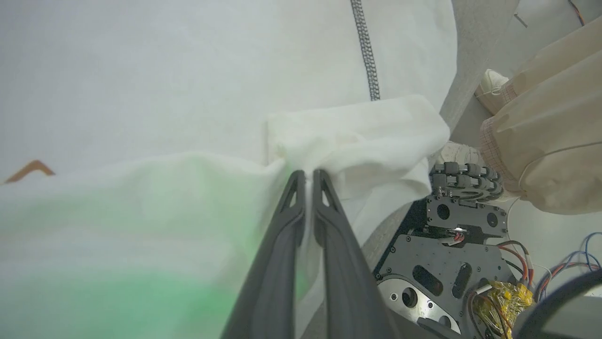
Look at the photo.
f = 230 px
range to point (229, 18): 0.12 m
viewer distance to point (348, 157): 0.12 m
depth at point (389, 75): 0.15 m
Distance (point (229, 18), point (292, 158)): 0.08 m
